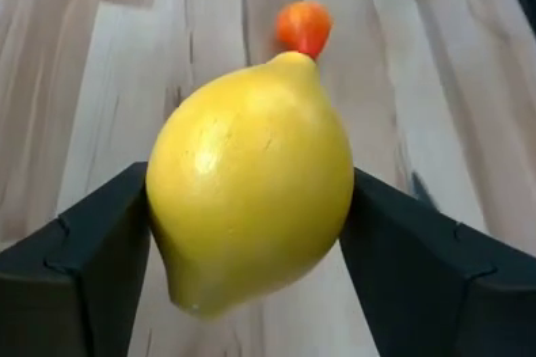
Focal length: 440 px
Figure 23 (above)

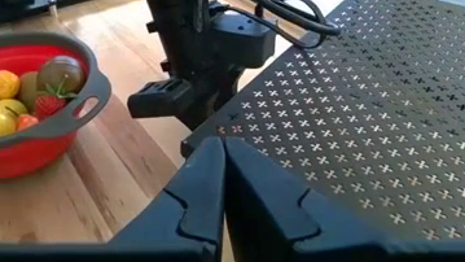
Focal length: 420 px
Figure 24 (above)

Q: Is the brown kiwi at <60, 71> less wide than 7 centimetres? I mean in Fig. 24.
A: Yes.
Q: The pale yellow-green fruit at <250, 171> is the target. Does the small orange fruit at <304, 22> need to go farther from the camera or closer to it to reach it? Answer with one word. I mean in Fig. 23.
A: Closer.
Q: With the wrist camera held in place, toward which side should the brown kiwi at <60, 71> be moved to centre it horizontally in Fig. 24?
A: Right.
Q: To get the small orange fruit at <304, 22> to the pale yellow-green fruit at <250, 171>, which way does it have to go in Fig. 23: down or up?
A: Down.
